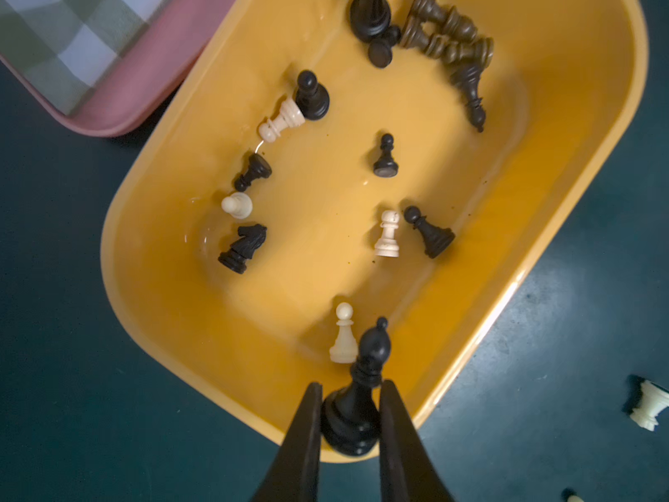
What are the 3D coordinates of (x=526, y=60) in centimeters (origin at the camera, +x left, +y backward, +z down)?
(-11.1, -15.3, -10.2)

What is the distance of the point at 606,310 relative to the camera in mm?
184

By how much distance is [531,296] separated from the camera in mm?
185

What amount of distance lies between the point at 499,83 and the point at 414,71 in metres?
0.054

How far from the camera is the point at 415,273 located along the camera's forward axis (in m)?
0.182

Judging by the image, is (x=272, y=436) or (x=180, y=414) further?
(x=180, y=414)

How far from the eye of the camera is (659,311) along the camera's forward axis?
7.21 inches

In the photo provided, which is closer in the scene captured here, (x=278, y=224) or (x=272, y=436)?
(x=272, y=436)

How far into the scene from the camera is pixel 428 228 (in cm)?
17.0

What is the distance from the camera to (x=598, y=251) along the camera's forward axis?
18.1 centimetres

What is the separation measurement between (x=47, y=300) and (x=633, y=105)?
1.119 ft

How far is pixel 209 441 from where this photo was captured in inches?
7.94

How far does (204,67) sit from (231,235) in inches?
3.60

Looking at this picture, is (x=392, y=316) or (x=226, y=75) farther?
(x=392, y=316)

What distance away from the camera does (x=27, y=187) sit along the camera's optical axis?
189 mm

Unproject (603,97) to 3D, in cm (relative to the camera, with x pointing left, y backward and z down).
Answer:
(-12.4, -12.1, -6.6)

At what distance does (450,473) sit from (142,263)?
231mm
